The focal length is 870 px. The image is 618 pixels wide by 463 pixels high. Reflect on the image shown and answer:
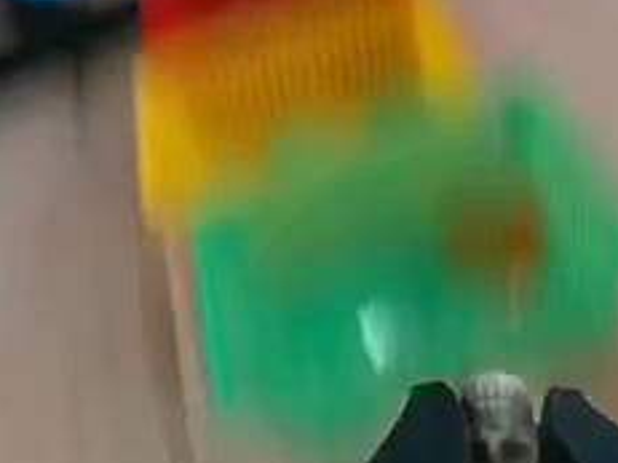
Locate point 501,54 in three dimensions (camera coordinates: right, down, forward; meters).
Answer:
(0.102, -0.092, 0.449)

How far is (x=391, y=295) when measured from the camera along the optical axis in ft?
1.18

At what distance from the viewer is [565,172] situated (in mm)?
333

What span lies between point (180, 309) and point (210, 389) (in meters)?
0.05

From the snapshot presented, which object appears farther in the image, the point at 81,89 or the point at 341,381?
the point at 81,89

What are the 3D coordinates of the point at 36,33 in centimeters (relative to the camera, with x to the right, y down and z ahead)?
(-17.5, -12.9, 60.5)

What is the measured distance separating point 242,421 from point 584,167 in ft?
0.55

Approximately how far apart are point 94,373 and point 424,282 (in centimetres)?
15.2

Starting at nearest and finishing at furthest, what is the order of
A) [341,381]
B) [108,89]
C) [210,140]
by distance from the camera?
[341,381], [210,140], [108,89]

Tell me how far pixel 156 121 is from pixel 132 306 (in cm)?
8.7

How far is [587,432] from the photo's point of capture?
0.09 metres

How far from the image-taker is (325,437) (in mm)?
324

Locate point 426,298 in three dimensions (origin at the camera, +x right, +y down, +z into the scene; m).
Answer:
(0.049, 0.028, 0.353)

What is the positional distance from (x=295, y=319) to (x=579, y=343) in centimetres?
12.1

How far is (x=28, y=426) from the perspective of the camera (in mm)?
387

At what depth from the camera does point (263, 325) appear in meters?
0.34

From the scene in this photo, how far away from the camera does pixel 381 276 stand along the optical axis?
1.211 feet

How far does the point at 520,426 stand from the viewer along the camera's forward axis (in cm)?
9.8

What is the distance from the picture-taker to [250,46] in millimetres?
451

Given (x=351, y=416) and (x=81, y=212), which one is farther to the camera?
(x=81, y=212)

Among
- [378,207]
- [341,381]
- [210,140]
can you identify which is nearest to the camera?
[341,381]

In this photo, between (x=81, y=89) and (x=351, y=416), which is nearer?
(x=351, y=416)

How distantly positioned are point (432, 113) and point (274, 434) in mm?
143
